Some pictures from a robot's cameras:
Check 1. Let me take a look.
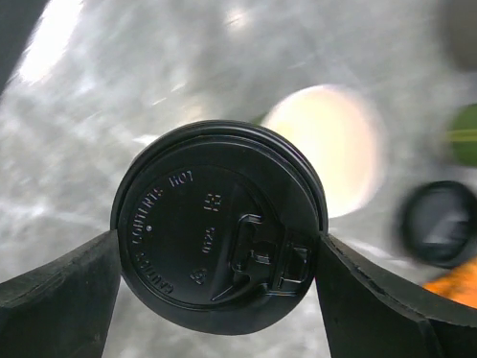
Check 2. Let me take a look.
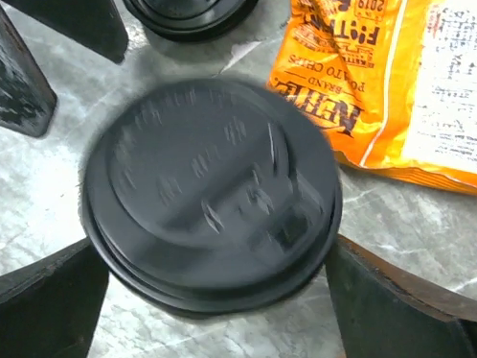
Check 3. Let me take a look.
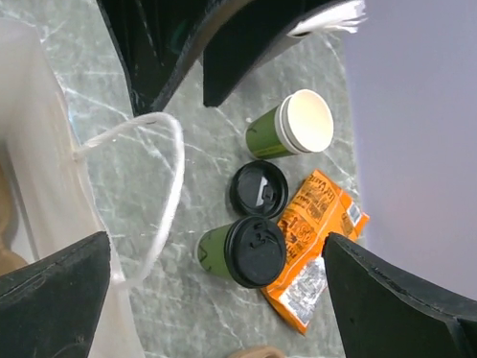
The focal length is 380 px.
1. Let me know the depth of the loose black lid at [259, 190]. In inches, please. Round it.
23 in
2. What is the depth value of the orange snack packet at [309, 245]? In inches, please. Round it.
24 in
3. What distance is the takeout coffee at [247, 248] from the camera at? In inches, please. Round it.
18 in
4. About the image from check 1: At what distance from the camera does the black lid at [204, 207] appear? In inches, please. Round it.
6 in
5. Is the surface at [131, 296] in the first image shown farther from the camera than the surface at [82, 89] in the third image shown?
nope
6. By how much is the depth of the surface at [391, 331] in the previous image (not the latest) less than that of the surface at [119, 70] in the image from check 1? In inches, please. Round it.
9 in
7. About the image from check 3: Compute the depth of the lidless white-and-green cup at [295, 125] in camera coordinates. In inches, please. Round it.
20 in
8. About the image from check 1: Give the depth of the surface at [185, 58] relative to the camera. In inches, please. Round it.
13 in
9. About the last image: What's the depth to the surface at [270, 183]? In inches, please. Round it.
24 in
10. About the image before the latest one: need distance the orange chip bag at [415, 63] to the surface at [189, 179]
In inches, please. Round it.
7 in
